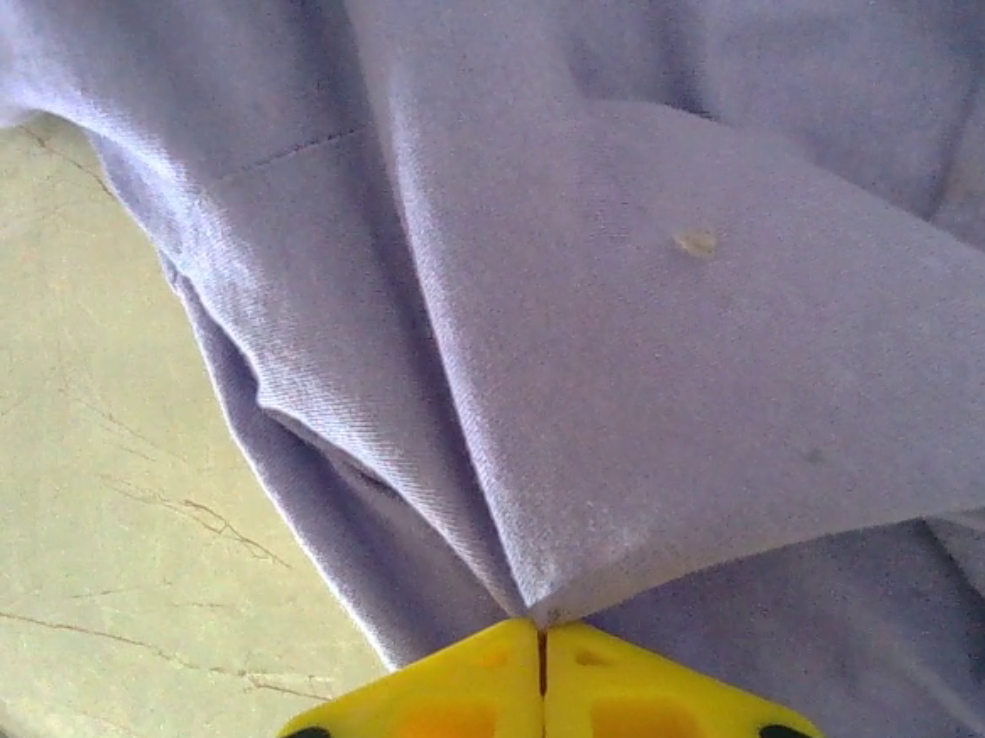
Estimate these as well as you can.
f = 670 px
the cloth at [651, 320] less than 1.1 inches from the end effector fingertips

No

